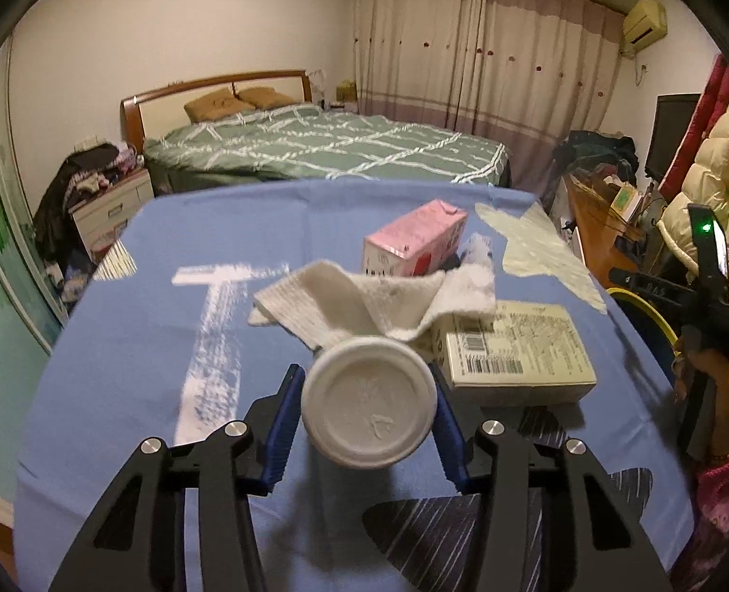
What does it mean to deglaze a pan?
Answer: Loosening browned bits with liquid
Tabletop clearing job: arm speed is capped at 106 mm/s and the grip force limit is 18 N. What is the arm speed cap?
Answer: The arm speed is capped at 106 mm/s.
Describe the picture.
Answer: In a bedroom, black gripper jaws are around a round white object above a blue-covered table with boxes and a pale cloth, with a bed behind.
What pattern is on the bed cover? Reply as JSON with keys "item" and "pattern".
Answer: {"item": "bed cover", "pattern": "white crisscross lines on green"}
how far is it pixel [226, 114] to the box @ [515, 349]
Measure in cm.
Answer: approximately 230.5 centimetres
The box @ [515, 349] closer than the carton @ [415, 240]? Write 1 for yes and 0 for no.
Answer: 1
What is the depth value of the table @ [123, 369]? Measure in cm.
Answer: approximately 16.2 centimetres
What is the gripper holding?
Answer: A round white object
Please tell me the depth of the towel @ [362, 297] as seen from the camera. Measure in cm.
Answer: approximately 18.9 centimetres
